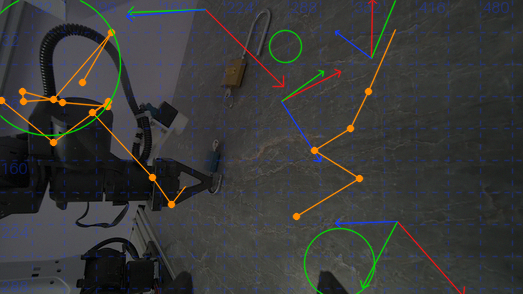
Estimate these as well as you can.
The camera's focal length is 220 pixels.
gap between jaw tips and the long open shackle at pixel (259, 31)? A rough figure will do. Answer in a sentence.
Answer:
The long open shackle at pixel (259, 31) is located 38cm from the end effector's fingertips.
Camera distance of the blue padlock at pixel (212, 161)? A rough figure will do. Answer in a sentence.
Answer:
The blue padlock at pixel (212, 161) sits 39cm from the camera.
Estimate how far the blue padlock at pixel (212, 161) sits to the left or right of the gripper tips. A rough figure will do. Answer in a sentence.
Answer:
The left/right gap between the gripper fingers and the blue padlock at pixel (212, 161) measures 7cm left.
